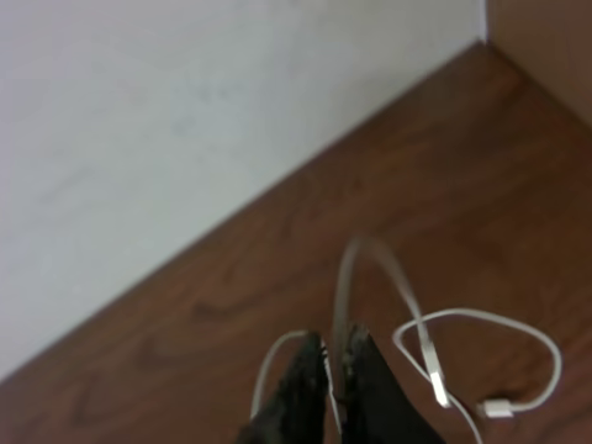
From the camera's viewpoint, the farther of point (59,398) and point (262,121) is point (59,398).
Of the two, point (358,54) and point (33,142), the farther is point (358,54).
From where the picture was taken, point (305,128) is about 0.388 m away.
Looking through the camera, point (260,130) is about 0.364 m away.
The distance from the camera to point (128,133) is 0.310 m.
